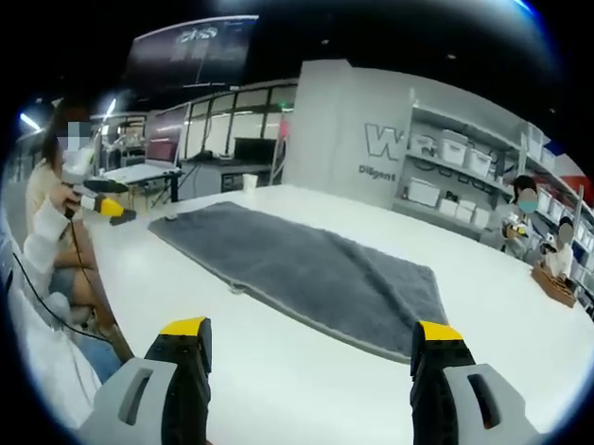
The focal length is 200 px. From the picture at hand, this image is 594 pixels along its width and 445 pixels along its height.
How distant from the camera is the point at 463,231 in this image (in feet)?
6.56

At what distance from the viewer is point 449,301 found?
0.31m

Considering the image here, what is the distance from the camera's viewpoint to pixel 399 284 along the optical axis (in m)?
0.35

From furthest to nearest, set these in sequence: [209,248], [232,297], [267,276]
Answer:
[209,248] → [267,276] → [232,297]

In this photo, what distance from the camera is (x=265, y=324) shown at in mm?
241

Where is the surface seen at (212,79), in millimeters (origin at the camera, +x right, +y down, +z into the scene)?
(-301, -502, 522)

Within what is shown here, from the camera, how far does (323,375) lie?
17.4cm

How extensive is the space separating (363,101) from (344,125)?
0.48 meters

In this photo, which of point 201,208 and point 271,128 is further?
point 271,128

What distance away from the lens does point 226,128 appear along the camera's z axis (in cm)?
412.3

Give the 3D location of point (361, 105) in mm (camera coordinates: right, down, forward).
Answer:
(904, -1698, 2413)

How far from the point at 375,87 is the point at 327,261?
115.90 inches

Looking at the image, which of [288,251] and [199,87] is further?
[199,87]

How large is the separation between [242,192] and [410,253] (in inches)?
30.62

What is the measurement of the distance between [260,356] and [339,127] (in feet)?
9.73

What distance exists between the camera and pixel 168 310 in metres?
0.22

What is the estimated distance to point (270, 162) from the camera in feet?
9.86

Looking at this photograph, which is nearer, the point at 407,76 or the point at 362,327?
the point at 362,327

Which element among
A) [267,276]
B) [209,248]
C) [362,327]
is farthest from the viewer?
[209,248]

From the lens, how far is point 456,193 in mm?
2053

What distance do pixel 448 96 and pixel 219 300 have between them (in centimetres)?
326.2

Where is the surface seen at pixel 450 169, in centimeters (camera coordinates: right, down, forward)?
(203.4, -74.0, 202.8)

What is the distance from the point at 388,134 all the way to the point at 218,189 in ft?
7.62
